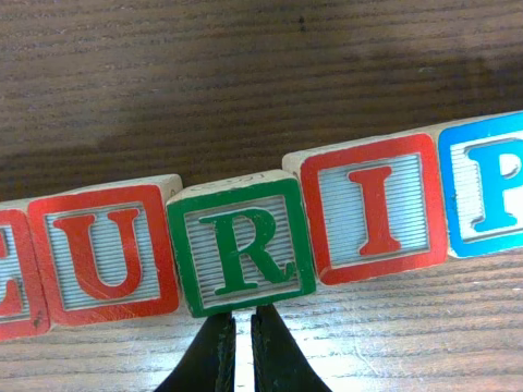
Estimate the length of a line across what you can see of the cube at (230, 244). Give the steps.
True size ~ 3.0 cm
Edge pixels: (175, 256), (306, 229)
Size in pixels = sqrt((306 - 175)**2 + (256 - 229)**2) = 134 px
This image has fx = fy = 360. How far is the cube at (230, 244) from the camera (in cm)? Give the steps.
Distance = focal length * true size / size in pixels = 360 * 3.0 / 134 = 8.1 cm
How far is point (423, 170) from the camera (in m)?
0.08
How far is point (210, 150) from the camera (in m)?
0.11
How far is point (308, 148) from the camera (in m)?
0.11
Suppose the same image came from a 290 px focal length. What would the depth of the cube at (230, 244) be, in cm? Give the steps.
Distance = focal length * true size / size in pixels = 290 * 3.0 / 134 = 6.5 cm
